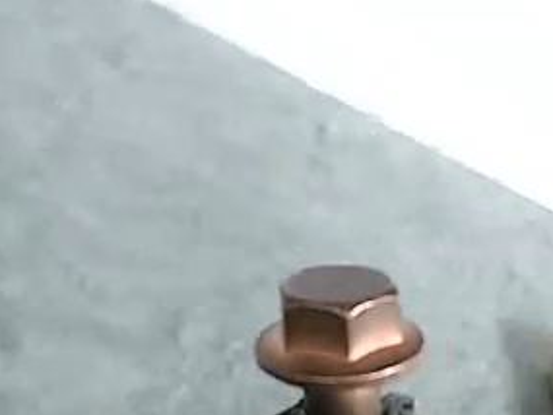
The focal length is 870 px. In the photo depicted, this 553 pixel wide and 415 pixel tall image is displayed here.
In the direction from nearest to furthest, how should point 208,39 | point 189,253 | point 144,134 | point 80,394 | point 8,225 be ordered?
point 80,394 → point 8,225 → point 189,253 → point 144,134 → point 208,39

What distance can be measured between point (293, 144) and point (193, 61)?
6.4 centimetres

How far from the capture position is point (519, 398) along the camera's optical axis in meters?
0.39

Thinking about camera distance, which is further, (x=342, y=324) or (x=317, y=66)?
(x=317, y=66)

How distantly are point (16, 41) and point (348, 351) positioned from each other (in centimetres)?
31.4

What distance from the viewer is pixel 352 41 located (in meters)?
0.47

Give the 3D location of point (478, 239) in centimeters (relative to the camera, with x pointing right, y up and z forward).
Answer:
(10.9, -1.7, 46.8)

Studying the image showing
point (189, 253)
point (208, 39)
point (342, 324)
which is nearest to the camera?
point (342, 324)

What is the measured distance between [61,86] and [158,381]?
14.7cm

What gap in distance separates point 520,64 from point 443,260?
0.12 meters

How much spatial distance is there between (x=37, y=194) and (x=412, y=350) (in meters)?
0.24

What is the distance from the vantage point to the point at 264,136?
0.43 meters

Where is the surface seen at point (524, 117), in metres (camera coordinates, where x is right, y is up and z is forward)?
(0.140, 0.051, 0.492)

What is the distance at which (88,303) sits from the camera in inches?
11.90

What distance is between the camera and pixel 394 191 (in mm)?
460

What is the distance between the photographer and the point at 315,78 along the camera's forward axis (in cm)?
48.4

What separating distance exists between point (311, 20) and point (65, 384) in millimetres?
255

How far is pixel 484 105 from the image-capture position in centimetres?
48.9

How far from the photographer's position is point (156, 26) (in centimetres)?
45.5

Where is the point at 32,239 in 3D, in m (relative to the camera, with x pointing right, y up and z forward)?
(-0.083, -0.012, 0.311)

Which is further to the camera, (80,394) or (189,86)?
(189,86)

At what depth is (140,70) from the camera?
420mm

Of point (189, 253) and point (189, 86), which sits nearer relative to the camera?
point (189, 253)
